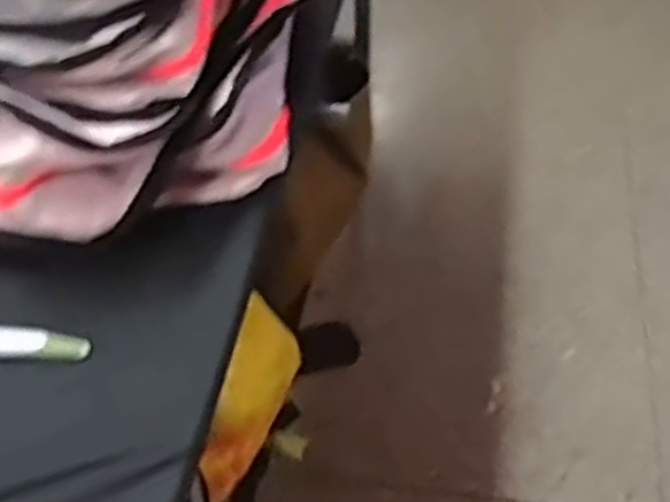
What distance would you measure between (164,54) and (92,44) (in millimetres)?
41

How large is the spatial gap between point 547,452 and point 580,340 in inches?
9.21

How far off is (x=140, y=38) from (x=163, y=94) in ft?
0.12

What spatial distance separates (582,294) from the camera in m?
1.52

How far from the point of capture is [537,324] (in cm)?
147.7

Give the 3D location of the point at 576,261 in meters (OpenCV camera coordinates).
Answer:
(0.453, 0.020, 1.606)

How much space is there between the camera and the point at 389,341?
1.42 metres

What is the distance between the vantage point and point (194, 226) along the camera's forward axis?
1.952 feet

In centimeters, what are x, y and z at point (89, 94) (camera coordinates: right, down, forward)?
(-14.1, -9.0, 50.9)

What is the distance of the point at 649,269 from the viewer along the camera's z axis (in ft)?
5.11

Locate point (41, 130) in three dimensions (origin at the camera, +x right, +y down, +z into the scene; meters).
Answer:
(-0.153, -0.063, 0.465)

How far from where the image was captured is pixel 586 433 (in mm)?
1327

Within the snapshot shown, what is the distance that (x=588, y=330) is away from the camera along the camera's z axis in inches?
57.59

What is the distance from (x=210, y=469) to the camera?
793 mm

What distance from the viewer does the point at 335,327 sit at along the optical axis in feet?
3.74
